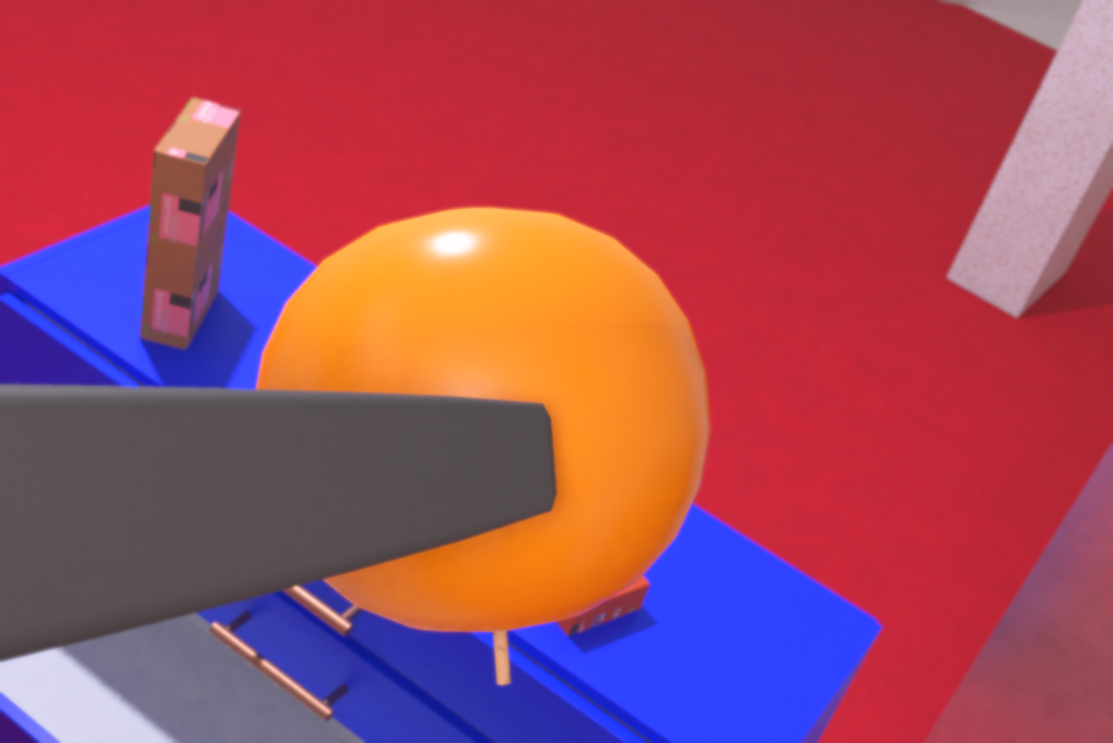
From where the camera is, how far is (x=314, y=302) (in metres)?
0.229

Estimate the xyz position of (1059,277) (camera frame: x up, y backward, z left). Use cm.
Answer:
(18.6, -282.0, -100.3)

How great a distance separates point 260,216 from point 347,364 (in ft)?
7.080

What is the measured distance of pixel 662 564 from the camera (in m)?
1.121

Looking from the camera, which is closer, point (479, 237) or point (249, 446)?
point (249, 446)

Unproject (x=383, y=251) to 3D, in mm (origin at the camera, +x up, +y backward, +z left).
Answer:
(19, -228, 28)

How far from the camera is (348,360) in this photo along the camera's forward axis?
0.218m

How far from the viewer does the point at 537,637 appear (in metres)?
1.029

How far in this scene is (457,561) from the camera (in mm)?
218

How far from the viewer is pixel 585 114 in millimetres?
2883

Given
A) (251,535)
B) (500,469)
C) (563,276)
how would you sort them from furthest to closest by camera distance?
(563,276) → (500,469) → (251,535)

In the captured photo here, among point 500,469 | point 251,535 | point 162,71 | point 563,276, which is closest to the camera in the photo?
point 251,535

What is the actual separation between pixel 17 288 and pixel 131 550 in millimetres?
1116

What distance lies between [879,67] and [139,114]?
184.0 centimetres

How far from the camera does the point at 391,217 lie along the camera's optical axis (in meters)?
2.406

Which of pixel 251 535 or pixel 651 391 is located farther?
pixel 651 391

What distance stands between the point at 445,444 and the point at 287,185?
2277mm

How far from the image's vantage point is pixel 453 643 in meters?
1.051

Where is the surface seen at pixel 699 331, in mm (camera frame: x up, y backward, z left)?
(66, -2357, -238)

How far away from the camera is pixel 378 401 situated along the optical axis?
0.189 metres

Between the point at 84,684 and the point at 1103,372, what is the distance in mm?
1945

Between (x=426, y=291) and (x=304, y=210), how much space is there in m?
2.192
